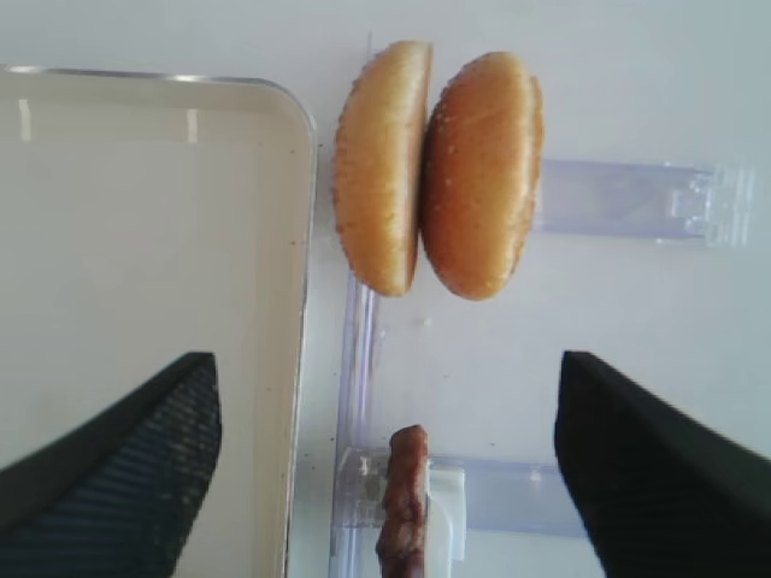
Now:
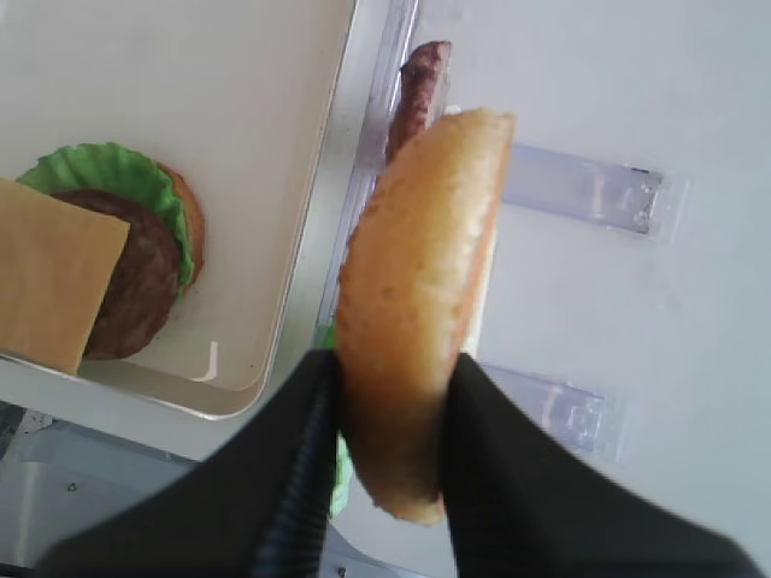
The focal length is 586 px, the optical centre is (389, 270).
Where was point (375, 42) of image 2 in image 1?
[329, 370]
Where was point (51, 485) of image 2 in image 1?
out of view
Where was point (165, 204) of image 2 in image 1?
out of view
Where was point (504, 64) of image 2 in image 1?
[481, 377]
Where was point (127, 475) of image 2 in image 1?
out of view
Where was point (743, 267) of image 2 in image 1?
out of view
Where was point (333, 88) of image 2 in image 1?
[290, 434]
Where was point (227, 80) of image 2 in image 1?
hidden
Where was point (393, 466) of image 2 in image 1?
moved
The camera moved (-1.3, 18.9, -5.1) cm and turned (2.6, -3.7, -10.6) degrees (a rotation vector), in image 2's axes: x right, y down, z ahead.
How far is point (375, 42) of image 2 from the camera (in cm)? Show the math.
Match in image 1: (329, 370)
Lens distortion: small
Corrected for the turn = (329, 370) rotated by (-2.6, 3.7, 10.6) degrees = (347, 387)
Disparity in y = 387 − 42 = 345 px
Pixels from centre = 387 − 270 = 117 px
Depth = (focal length × move down − pixels from centre × move ahead) / disparity = (586 × 18.9 − 117 × (-5.1)) / 345 = (11075.4 − (-596.7)) / 345 = 11672.1 / 345 = 33.8 cm
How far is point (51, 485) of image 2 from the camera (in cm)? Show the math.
Match in image 1: out of view, so can't triangulate
Depth by eye ≈ 65.7 cm
